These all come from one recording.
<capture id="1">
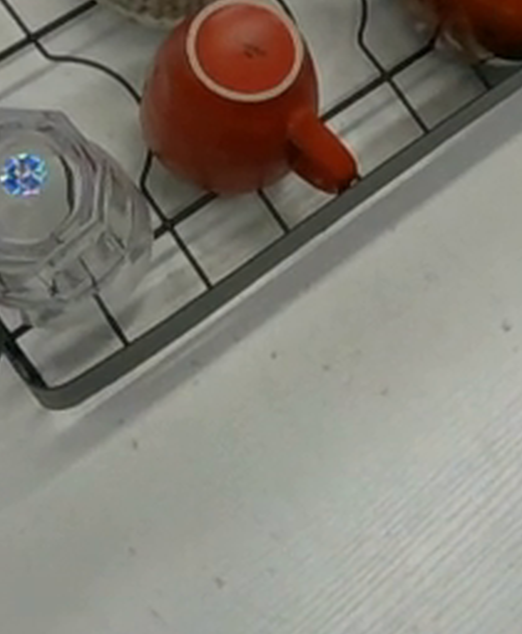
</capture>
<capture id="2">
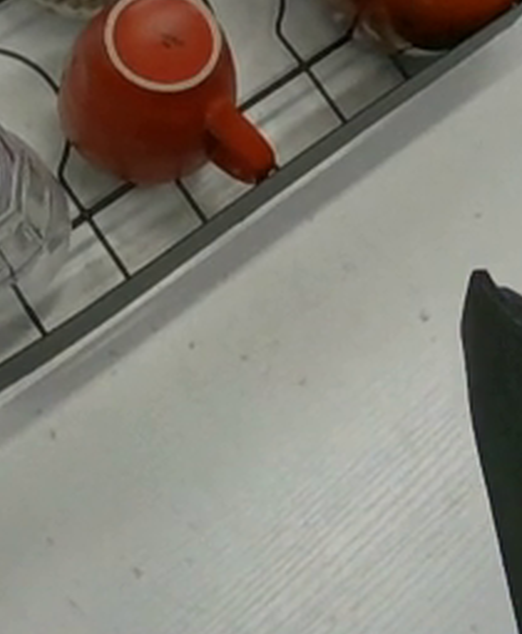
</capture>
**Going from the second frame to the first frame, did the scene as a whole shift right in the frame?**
yes

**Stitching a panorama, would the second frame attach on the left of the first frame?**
no

